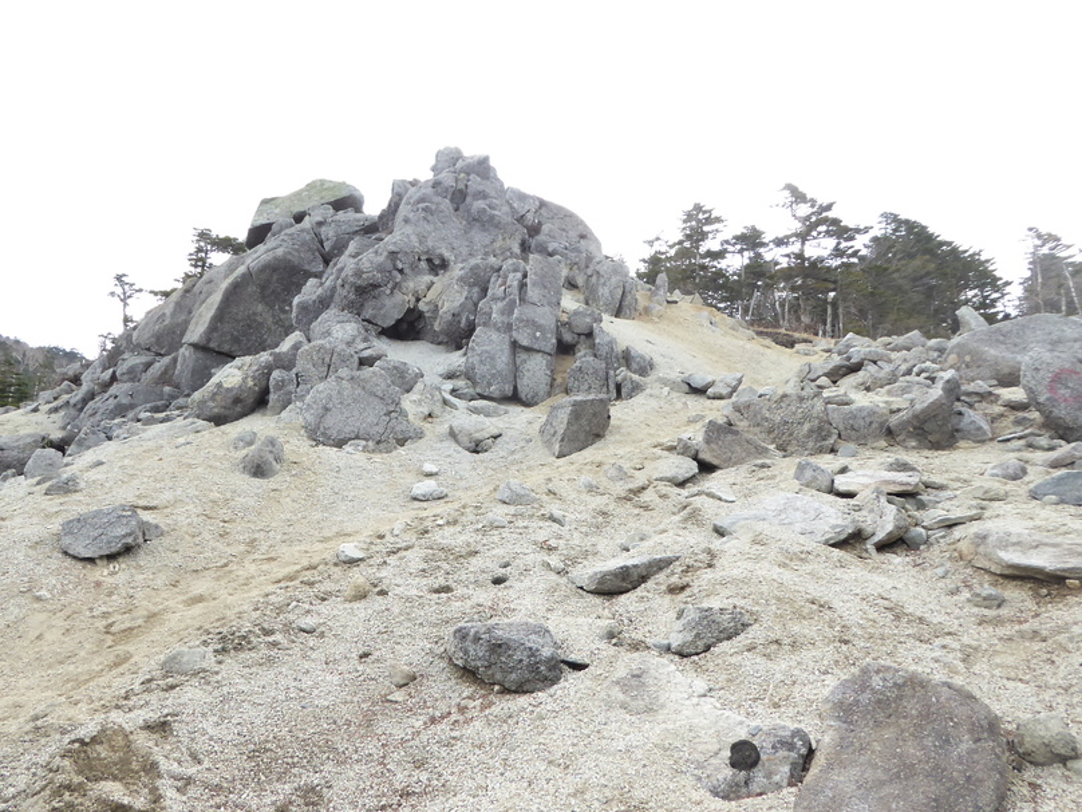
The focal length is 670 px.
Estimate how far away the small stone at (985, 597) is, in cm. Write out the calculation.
Edge pixels: (970, 594), (1005, 602)
Physical size: about 33.1 cm
Apparent size = sqrt((1005 - 970)^2 + (602 - 594)^2) = 36 px
Depth = focal length * physical size / apparent size = 670 * 33.1 / 36 = 616.0 cm
